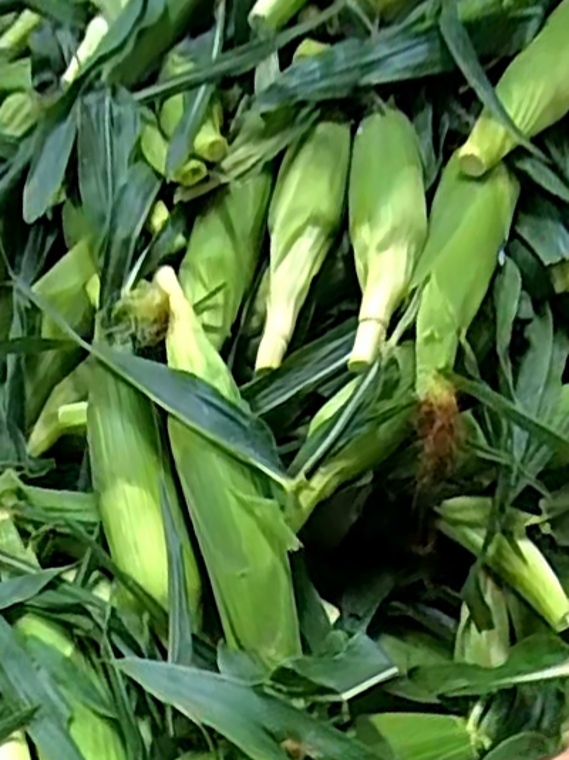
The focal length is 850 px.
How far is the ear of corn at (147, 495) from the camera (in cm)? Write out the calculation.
Edges: (102, 367), (167, 610)
Physical span ≈ 18.1 cm
Span in pixels = √((167 − 102)² + (610 − 367)²) = 252 px
Depth = focal length × physical span / span in pixels = 850 × 18.1 / 252 = 61.1 cm
